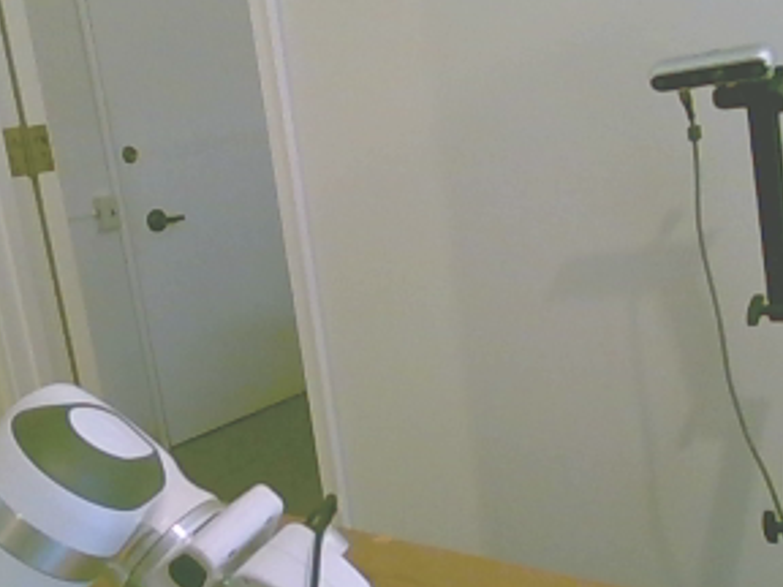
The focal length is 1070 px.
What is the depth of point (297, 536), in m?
0.603
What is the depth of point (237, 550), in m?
0.600
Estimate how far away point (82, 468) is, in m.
0.562
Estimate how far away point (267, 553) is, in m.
0.593
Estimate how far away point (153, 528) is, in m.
0.638
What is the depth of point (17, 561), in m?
0.560
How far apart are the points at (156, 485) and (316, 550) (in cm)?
10.0
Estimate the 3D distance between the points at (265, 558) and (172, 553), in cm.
7.5
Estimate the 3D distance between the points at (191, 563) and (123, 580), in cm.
6.6
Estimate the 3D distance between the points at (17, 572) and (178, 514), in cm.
11.1
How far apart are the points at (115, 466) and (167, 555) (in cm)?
8.5
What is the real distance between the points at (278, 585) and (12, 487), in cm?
14.9
